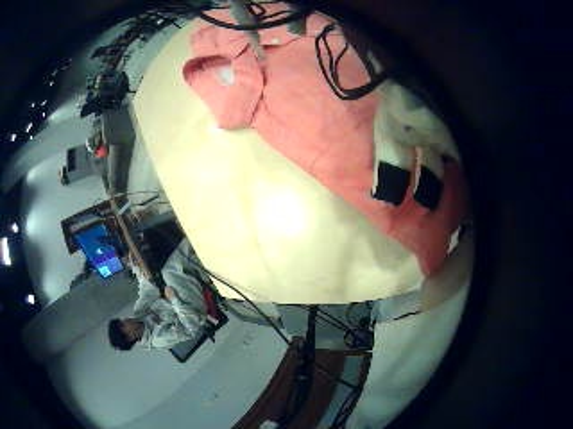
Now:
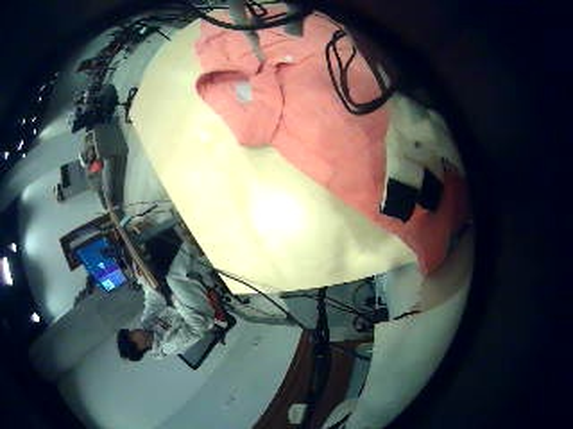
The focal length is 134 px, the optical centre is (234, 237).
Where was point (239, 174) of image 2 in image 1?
[236, 173]
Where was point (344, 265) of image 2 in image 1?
[342, 286]
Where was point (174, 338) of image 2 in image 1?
[165, 334]
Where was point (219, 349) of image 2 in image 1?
[208, 346]
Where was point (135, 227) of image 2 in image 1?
[136, 215]
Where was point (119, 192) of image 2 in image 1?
[123, 178]
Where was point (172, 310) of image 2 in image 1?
[165, 303]
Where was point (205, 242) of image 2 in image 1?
[198, 241]
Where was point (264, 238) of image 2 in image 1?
[258, 247]
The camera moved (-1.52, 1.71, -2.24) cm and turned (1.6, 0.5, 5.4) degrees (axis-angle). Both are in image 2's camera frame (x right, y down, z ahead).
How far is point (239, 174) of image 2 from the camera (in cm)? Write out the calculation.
Same point in image 1: (236, 173)
Lens distortion: small
With the camera's turn undone = (236, 173) rotated by (-1.6, -0.5, -5.4) degrees = (229, 178)
Shift in x = 229 - 239 = -10 px
Pixels from centre = 229 - 234 = -5 px
Depth = (focal length × move right - pixels from centre × move ahead) / shift = (134 × (-1.52) - (-5) × (-2.24)) / (-10) = (-203.68 - 11.2) / (-10) = -214.88 / (-10) = 21.5 cm
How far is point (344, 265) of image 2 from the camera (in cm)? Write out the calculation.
Same point in image 1: (342, 286)
Lens distortion: too large to triangulate
Depth by eye ≈ 18.3 cm
